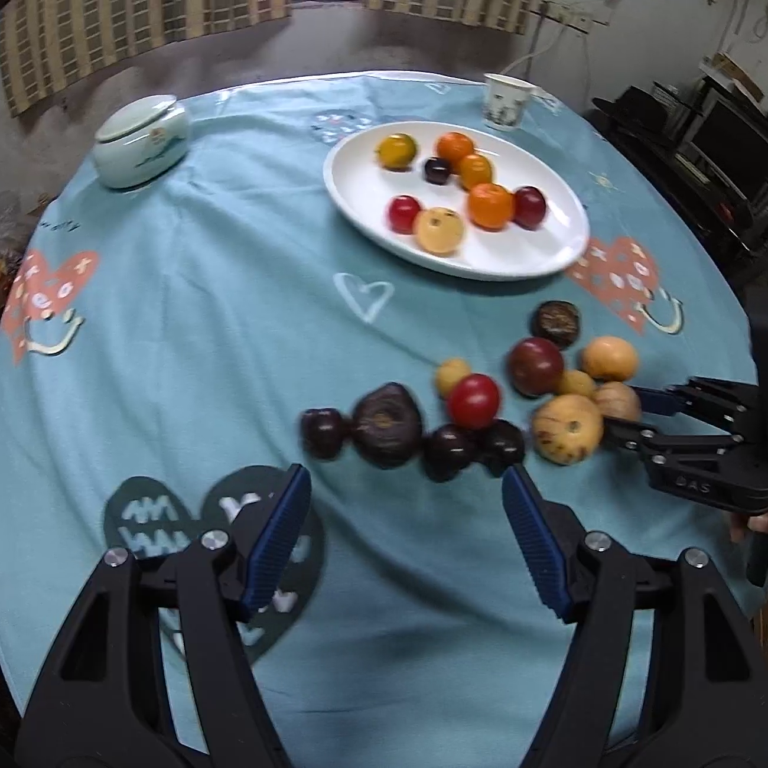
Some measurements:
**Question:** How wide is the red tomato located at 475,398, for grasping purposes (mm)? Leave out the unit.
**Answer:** 28

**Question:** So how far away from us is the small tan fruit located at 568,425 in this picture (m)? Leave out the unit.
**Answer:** 0.206

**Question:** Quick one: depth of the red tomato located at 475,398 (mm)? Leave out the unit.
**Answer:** 194

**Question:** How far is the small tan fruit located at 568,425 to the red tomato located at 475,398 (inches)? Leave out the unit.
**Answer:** 2.6

